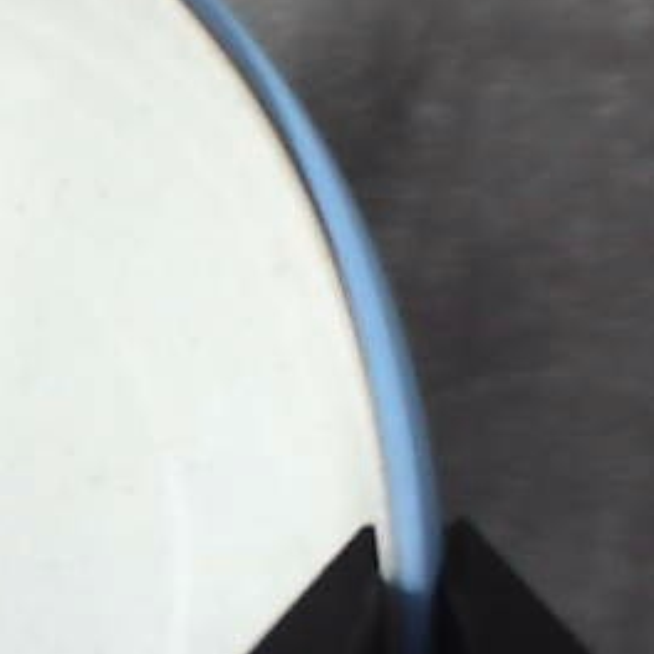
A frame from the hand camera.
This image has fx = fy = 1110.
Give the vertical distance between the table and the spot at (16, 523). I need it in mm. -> around 108 mm
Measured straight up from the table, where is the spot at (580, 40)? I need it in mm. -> around 0 mm
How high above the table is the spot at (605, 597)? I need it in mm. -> around 0 mm
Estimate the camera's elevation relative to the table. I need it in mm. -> around 227 mm
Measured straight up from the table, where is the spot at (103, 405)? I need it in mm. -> around 112 mm
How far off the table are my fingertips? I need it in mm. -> around 112 mm
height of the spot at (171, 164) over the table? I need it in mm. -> around 123 mm
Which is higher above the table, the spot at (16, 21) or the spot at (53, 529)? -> the spot at (16, 21)
